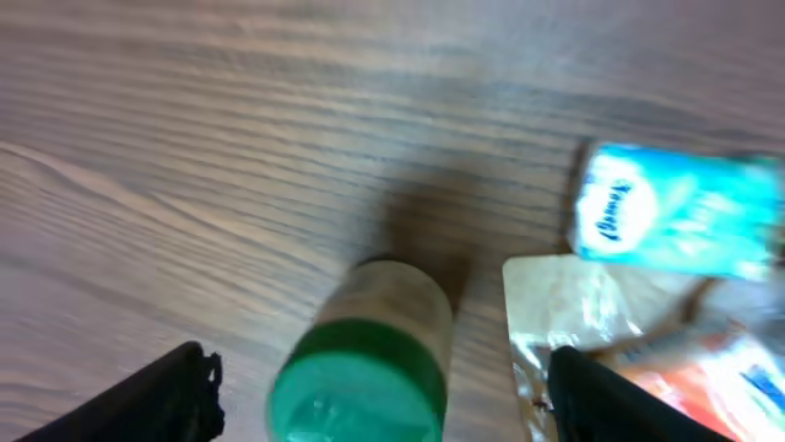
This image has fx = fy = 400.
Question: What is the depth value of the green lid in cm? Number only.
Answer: 11.8

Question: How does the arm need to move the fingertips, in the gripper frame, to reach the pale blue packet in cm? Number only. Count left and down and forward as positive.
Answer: [-11.6, -0.8, 7.5]

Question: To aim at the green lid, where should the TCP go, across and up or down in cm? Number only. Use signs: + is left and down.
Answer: [0.9, 2.4]

